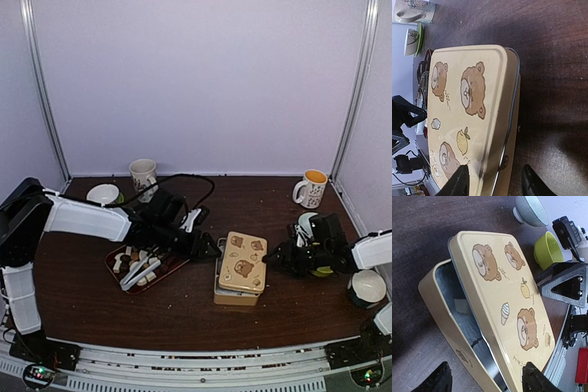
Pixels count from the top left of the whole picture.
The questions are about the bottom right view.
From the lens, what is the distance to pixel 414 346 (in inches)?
4.78

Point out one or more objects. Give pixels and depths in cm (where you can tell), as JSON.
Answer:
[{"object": "lid", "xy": [506, 298], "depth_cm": 13.4}, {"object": "green bowl", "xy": [549, 249]}, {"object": "box wall", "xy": [446, 318], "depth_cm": 11.4}]

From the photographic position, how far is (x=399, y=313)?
117 mm

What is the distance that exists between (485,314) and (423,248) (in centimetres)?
10.9

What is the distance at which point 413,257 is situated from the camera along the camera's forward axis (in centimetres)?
13.5

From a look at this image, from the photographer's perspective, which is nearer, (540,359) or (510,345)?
(510,345)

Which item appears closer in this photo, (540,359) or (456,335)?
(456,335)

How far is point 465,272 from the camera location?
10.7cm

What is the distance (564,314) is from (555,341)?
12.0cm

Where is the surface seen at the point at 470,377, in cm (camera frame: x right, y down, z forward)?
(-2.5, 11.0, 15.8)

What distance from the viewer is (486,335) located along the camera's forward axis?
115 millimetres

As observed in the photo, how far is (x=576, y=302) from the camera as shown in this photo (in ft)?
0.58

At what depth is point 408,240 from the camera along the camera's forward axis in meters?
0.13

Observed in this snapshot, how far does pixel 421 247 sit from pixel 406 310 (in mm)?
75

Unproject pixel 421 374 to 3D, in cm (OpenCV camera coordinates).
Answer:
(-7.4, 8.7, 11.9)

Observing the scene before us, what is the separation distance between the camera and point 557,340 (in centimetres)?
36.1

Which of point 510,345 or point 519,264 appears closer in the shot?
point 510,345

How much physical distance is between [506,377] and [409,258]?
164 mm
